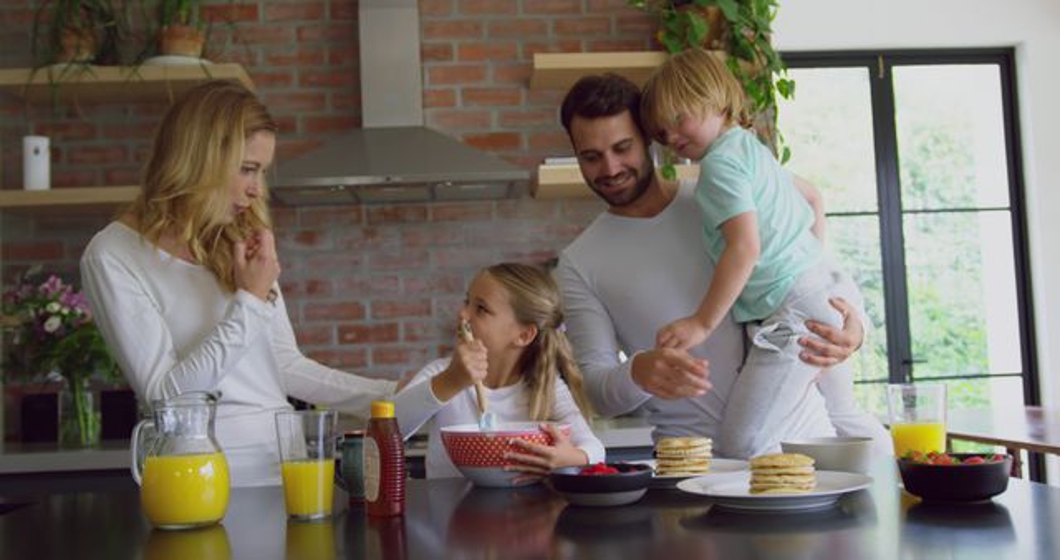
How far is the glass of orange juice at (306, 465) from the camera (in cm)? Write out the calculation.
Edge pixels: (306, 410), (306, 520)
Physical span ≈ 13.8 cm
Span in pixels = 520 - 410 = 110 px
Focal length ≈ 1100 px
Distance from the camera = focal length × physical span / span in pixels = 1100 × 13.8 / 110 = 138.0 cm
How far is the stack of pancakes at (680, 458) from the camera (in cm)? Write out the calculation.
Edge pixels: (655, 456), (712, 456)
Physical span ≈ 7.8 cm
Span in pixels = 712 - 655 = 57 px
Distance from the camera = focal length × physical span / span in pixels = 1100 × 7.8 / 57 = 150.5 cm
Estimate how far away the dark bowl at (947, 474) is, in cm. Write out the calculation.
Edge pixels: (900, 477), (1010, 477)
Physical span ≈ 12.6 cm
Span in pixels = 1010 - 900 = 110 px
Distance from the camera = focal length × physical span / span in pixels = 1100 × 12.6 / 110 = 126.0 cm
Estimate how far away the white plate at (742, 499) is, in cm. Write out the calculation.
Edge pixels: (675, 486), (868, 486)
Physical span ≈ 22.6 cm
Span in pixels = 868 - 675 = 193 px
Distance from the camera = focal length × physical span / span in pixels = 1100 × 22.6 / 193 = 128.8 cm
